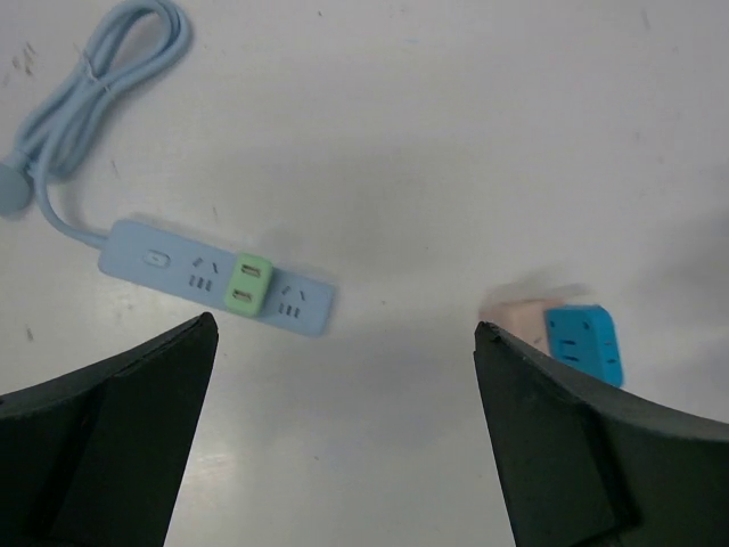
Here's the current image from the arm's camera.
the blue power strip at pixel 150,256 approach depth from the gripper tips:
14 centimetres
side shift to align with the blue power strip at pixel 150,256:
Left by 16 centimetres
